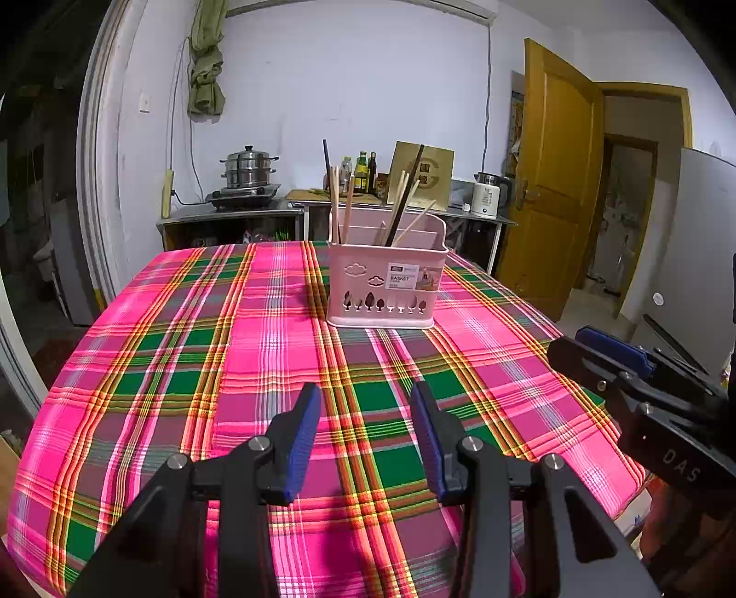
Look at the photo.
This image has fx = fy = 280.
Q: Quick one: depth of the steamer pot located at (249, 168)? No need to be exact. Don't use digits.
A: one hundred sixteen centimetres
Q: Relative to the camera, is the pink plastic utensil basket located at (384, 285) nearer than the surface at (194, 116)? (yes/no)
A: yes
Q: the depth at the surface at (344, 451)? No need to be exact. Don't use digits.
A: twenty-one centimetres
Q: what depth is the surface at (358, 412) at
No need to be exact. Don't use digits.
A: twenty-five centimetres
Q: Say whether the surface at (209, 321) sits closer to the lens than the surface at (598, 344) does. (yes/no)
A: no
